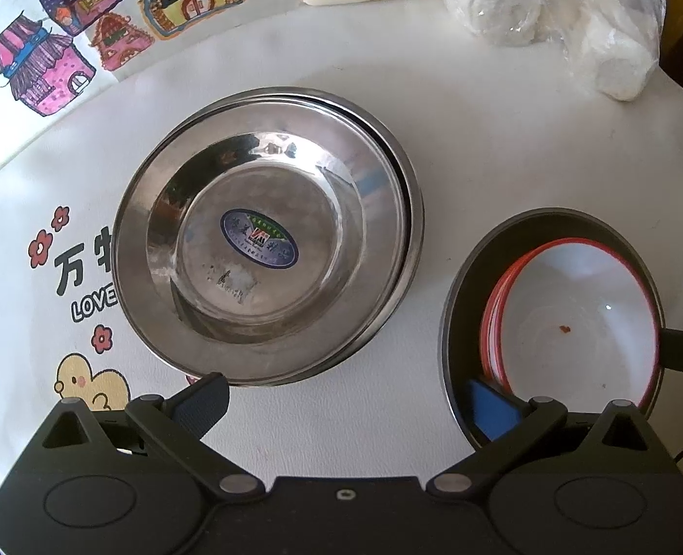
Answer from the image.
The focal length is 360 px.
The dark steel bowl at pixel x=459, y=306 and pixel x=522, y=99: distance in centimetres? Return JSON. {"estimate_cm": 18.5}
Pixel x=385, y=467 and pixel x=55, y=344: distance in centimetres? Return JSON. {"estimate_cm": 23.8}
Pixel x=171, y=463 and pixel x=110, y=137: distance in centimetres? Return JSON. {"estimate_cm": 27.2}
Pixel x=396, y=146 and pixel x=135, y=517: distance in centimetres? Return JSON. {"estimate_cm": 18.6}
